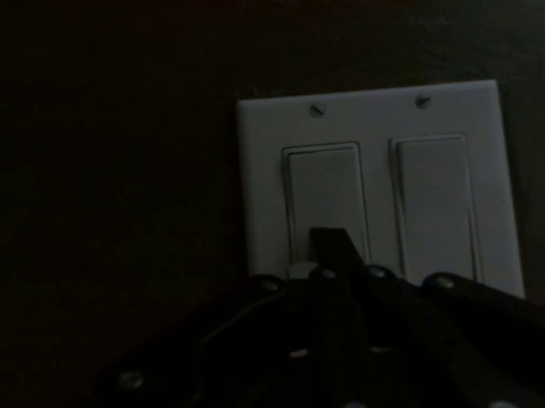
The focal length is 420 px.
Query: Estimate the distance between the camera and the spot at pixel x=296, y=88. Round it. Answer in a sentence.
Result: The range from the camera to the spot at pixel x=296, y=88 is 18 centimetres.
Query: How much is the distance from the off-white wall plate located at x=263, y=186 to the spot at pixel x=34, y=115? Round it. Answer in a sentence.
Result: The vector from the off-white wall plate located at x=263, y=186 to the spot at pixel x=34, y=115 has a length of 10 centimetres.
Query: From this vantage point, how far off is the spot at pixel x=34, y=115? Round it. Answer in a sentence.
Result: Measured from the camera, the spot at pixel x=34, y=115 is 17 centimetres away.
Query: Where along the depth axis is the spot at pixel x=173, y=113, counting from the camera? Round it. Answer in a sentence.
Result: From the lens, the spot at pixel x=173, y=113 is about 17 centimetres away.
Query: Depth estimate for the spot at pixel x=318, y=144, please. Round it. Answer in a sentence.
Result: The camera is separated from the spot at pixel x=318, y=144 by 17 centimetres.
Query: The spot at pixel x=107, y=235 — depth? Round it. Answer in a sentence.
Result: The photo places the spot at pixel x=107, y=235 at a depth of 17 centimetres.
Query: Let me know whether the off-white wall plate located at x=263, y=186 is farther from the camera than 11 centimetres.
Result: yes
